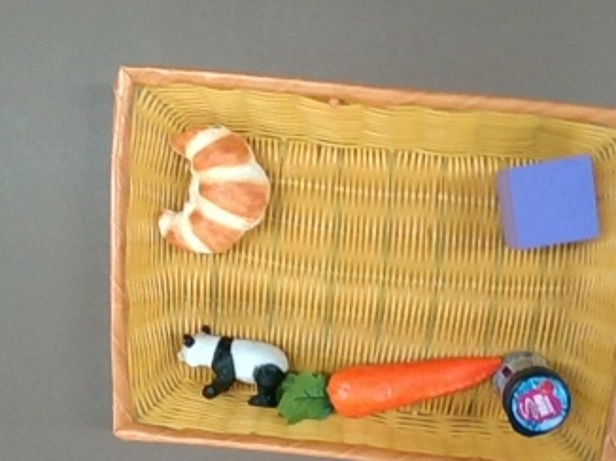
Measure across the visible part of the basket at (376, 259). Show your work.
Real span ≈ 28.0 cm
Opposite edges: (354, 460), (387, 89)
Apparent span = √((387 - 354)² + (460 - 89)²) = 372 px
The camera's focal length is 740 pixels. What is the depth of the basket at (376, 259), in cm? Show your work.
Distance = focal length · real span / apparent span = 740 · 28.0 / 372 = 55.7 cm
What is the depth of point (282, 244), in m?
0.611
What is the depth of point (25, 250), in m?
0.621
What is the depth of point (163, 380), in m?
0.611
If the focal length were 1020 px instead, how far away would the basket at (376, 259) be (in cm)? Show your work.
Distance = focal length · real span / apparent span = 1020 · 28.0 / 372 = 76.8 cm
